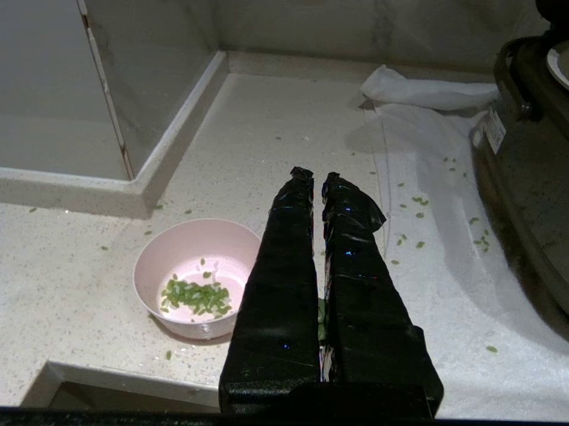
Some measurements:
Q1. In this image, is the spot at pixel (37,379) over 40 cm away from the camera? Answer yes or no.
A1. No

Q2. Which is the closer of the two, the spot at pixel (485,336) or the spot at pixel (395,23)?
A2. The spot at pixel (485,336)

Q3. If you stretched a string from the spot at pixel (518,222) straight to the spot at pixel (37,379), how long would it be? Use cm.
A3. 46 cm

Q4. Measure the straight-line distance from the spot at pixel (208,354) to the spot at pixel (528,243). Use cm.
A4. 31 cm

Q5. is the spot at pixel (531,76) behind the spot at pixel (208,354) depth-wise
Answer yes or no.
A5. Yes

Q6. Estimate the camera's range to the spot at pixel (518,222). Use cm.
A6. 39 cm

Q7. Range to the spot at pixel (528,243)? Use cm.
A7. 37 cm

